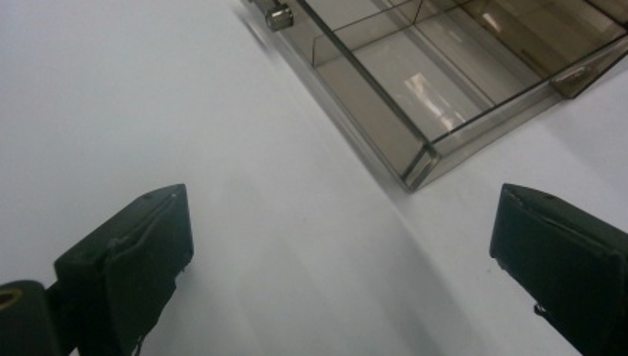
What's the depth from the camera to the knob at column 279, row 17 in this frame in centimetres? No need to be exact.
15
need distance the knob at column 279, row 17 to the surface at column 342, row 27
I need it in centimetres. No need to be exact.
4
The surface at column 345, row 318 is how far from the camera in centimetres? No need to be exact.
11
